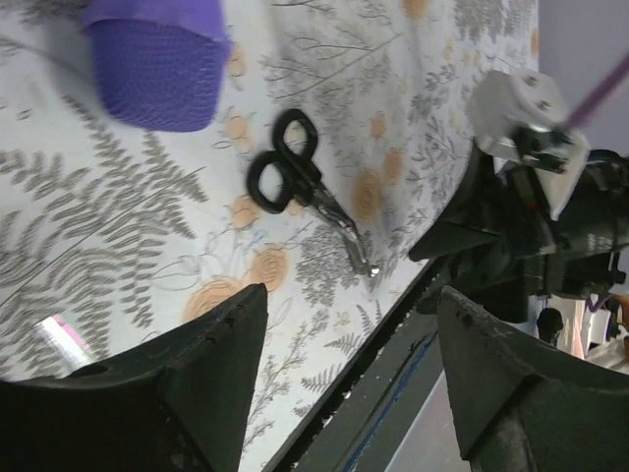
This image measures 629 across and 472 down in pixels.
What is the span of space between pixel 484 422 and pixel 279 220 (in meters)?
0.181

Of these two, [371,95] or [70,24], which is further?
[371,95]

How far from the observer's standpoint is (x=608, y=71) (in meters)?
0.593

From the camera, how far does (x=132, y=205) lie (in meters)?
0.188

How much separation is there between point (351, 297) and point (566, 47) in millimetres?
567

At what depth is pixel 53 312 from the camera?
0.170m

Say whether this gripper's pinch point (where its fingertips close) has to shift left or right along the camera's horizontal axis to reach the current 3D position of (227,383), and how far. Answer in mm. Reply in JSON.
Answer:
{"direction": "left", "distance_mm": 34}

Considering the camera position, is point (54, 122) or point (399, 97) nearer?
point (54, 122)

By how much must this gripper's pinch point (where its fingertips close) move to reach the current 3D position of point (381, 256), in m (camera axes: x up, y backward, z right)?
(0.004, -0.197, 0.044)

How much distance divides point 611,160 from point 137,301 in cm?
27.7

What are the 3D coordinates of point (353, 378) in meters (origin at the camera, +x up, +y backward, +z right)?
(-0.115, -0.338, 0.032)

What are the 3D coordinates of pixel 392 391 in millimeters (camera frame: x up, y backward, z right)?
(-146, -388, 74)

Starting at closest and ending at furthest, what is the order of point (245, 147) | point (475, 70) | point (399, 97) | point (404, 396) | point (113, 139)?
1. point (113, 139)
2. point (245, 147)
3. point (399, 97)
4. point (404, 396)
5. point (475, 70)

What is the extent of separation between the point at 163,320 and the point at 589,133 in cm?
72.4

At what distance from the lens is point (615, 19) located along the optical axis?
0.554 m

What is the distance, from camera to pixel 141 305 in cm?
19.6

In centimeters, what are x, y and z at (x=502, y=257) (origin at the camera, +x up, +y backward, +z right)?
(-1.2, -23.4, 10.9)

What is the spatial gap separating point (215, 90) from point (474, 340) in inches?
4.95

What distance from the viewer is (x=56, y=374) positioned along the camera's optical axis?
6.84 inches

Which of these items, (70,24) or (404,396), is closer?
(70,24)

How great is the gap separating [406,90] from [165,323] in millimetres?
256

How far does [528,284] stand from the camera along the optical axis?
245mm

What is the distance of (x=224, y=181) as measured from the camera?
22.1cm

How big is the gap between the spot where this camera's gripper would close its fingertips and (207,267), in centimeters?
9.7

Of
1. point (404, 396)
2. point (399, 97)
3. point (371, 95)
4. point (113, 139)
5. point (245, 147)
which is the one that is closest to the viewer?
point (113, 139)

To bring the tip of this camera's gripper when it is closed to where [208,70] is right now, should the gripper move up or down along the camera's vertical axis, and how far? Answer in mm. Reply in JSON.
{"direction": "up", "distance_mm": 79}

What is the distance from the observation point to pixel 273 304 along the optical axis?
0.850ft
